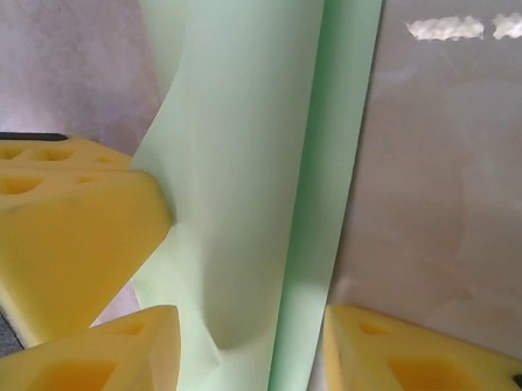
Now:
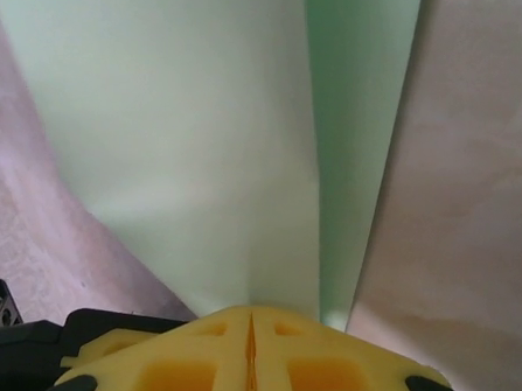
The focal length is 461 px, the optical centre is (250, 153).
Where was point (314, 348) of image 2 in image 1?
on the gripper
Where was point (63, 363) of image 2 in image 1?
on the gripper
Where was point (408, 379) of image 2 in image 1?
on the gripper
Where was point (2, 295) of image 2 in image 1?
on the gripper
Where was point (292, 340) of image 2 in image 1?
on the gripper
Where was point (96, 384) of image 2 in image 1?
on the gripper
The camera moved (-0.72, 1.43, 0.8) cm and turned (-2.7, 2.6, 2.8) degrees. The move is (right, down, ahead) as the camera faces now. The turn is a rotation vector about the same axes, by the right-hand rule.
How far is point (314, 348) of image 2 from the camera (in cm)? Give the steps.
Same point in image 1: it moves with the camera, so can't triangulate
Depth ≈ 7.1 cm
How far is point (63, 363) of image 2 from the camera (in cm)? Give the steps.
Same point in image 1: it moves with the camera, so can't triangulate
Depth ≈ 11.4 cm
